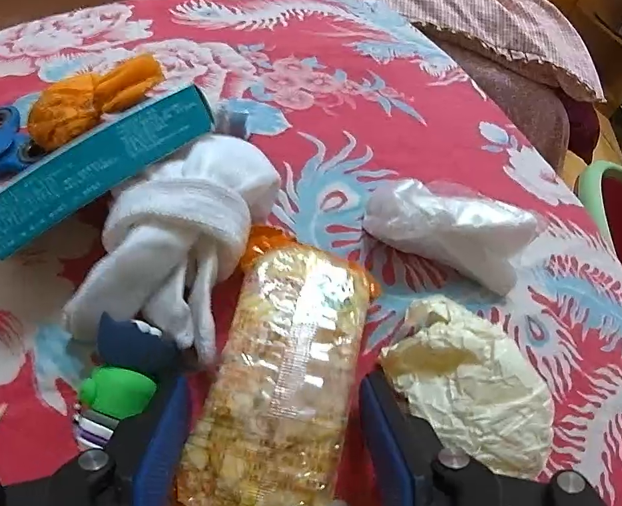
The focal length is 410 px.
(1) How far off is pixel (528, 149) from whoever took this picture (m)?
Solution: Looks like 0.247 m.
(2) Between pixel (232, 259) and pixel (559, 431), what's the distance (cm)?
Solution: About 14.7 cm, straight-line.
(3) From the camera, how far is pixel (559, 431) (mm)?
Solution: Roughly 136 mm.
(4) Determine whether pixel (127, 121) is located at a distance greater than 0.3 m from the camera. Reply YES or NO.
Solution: NO
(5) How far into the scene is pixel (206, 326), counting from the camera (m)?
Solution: That's 0.114 m.
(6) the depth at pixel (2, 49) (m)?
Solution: I'd estimate 0.215 m.
